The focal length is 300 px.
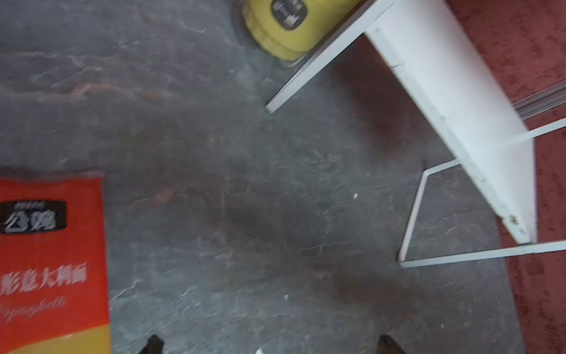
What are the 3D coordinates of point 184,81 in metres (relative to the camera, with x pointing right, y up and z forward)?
(-0.109, 0.098, 0.329)

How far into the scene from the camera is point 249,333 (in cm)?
28.7

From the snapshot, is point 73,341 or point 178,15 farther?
point 178,15

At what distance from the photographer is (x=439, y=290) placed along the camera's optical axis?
1.607 feet

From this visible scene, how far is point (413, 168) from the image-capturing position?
558 mm

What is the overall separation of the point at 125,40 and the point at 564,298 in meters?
0.863

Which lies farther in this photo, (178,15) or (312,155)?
(312,155)

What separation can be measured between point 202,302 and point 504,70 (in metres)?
0.736

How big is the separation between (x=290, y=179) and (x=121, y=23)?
9.52 inches

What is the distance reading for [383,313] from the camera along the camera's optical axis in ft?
1.317

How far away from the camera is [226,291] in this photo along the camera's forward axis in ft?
0.939

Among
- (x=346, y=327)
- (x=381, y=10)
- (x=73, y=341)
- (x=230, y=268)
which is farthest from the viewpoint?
(x=346, y=327)

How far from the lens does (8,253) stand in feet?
0.596

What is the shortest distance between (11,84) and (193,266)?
20.4cm

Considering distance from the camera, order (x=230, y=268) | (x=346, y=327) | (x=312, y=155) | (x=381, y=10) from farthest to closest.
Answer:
(x=312, y=155) → (x=346, y=327) → (x=230, y=268) → (x=381, y=10)

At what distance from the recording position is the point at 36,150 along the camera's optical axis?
0.757ft

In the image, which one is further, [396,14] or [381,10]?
[396,14]

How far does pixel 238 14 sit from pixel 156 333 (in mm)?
369

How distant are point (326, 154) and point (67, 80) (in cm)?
30.7

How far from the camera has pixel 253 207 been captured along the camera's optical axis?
13.12 inches

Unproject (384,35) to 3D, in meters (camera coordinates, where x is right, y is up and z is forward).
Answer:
(0.089, 0.116, 0.272)

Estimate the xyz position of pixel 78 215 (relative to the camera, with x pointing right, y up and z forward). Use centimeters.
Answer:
(-14.8, -2.6, 21.0)

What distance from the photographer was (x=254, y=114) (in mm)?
373
